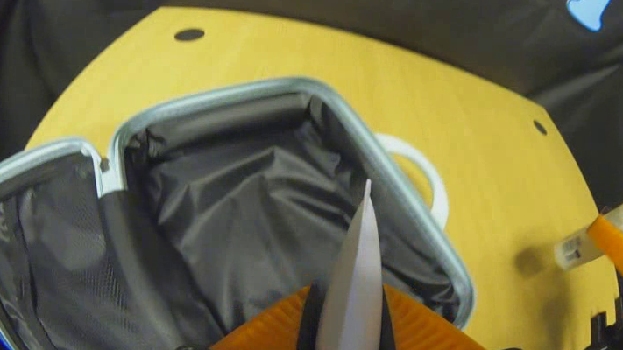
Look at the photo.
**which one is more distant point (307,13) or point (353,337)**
Point (307,13)

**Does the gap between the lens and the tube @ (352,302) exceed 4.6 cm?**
Yes

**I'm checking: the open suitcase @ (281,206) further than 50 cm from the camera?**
No

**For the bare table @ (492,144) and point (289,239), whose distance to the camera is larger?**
The bare table @ (492,144)

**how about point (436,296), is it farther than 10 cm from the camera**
Yes

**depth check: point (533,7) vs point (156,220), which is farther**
Point (533,7)

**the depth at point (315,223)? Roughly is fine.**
26 cm

